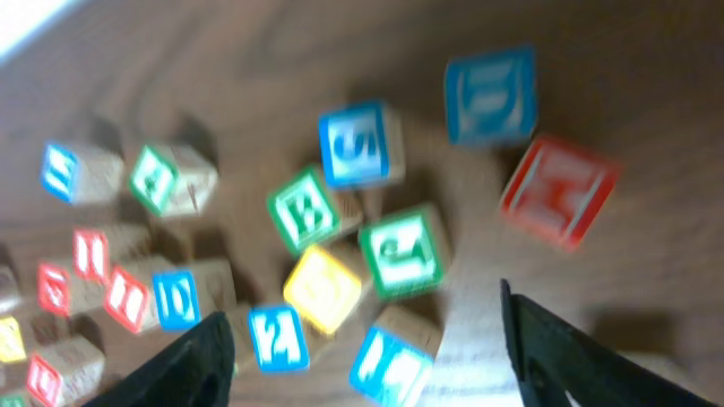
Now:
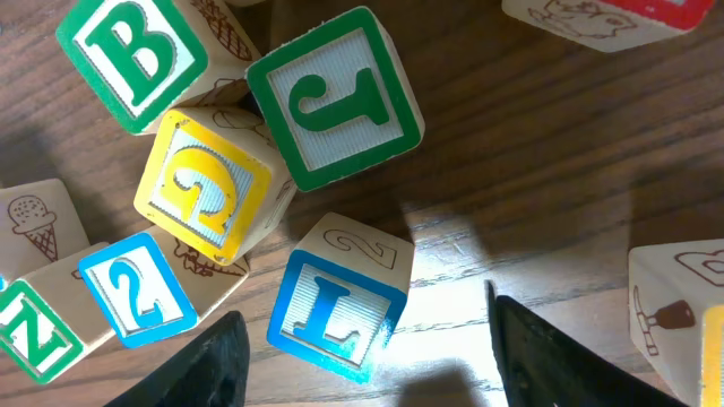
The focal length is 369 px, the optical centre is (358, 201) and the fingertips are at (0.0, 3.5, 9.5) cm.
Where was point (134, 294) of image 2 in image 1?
[275, 339]
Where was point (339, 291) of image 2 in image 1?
[394, 355]
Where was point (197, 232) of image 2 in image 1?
[316, 314]
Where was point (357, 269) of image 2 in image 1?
[405, 342]
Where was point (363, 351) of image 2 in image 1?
[404, 395]
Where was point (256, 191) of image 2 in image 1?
[351, 294]
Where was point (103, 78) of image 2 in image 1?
[284, 223]
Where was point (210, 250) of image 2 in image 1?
[323, 324]
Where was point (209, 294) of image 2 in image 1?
[315, 349]
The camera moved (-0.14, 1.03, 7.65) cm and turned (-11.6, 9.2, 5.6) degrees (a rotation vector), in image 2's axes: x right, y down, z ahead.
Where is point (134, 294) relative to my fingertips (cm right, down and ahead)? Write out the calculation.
Same point in image 1: (275, 339)
Lens distortion: small
Without the rotation = (275, 339) rotated by (11.6, -9.2, -5.6) degrees = (227, 273)
Disparity in x = 227 - 134 = 93 px
Pixels from centre = 227 - 358 = -131 px
Depth = (focal length * move right - pixels from centre * move ahead) / disparity = (369 * (-0.14) - (-131) * 7.65) / 93 = (-51.66 - (-1002.15)) / 93 = 950.49 / 93 = 10.2 cm
Right of the camera = (x - centre x) * depth / focal length = (134 - 358) * 10.2 / 369 = -6.2 cm
Down from the camera = (y - centre y) * depth / focal length = (294 - 201) * 10.2 / 369 = 2.6 cm
Offset = (right, down, depth) - fingertips = (-6.2, 2.6, 10.2) - (0.0, 3.5, 9.5) = (-6.2, -0.9, 0.7) cm
Between the fingers? no
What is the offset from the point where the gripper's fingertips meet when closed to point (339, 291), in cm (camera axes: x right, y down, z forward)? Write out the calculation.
Same point in image 1: (394, 355)
Lens distortion: small, but the point shifts too little to triangulate reliably
Estimated depth ~ 8.8 cm
Right of the camera = (x - centre x) * depth / focal length = (339 - 358) * 8.8 / 369 = -0.5 cm
Down from the camera = (y - centre y) * depth / focal length = (291 - 201) * 8.8 / 369 = 2.1 cm
Offset = (right, down, depth) - fingertips = (-0.5, 2.1, 8.8) - (0.0, 3.5, 9.5) = (-0.5, -1.4, -0.7) cm
Between the fingers? maybe
